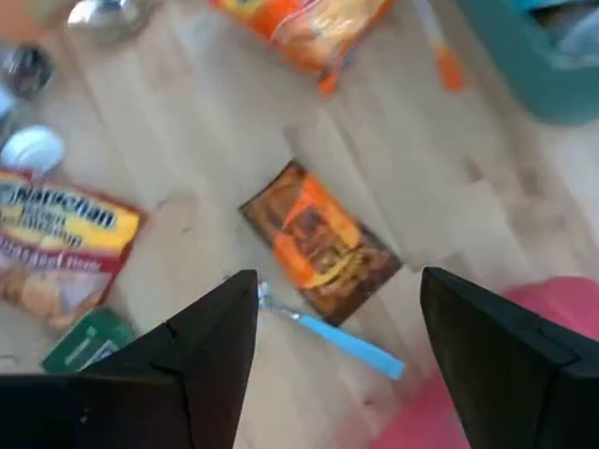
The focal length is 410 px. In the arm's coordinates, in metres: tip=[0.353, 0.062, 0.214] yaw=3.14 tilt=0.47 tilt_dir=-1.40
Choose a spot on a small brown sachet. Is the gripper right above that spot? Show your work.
Small brown sachet: at (323, 243)
Where the gripper would land: (347, 271)
Error right in the image ≈ -0.018 m
Error up in the image ≈ 0.021 m
Image right, in the arm's axes = (cos(yaw), sin(yaw)) = (cos(3.14), sin(3.14)) = (-1.000, 0.002)
Image up, in the arm's axes = (-sin(yaw), cos(yaw)) = (-0.002, -1.000)
Move = error right · image right + error up · image up = -0.018 · (-1.000, 0.002) + 0.021 · (-0.002, -1.000) = (0.018, -0.021) m
New position = tip + move = (0.353, 0.062) + (0.018, -0.021) = (0.371, 0.041) m
Distance to move = √(0.018² + (-0.021)²) = 0.028 m
Lined up (within 0.02 m)? 0.028 ≥ 0.02, so no
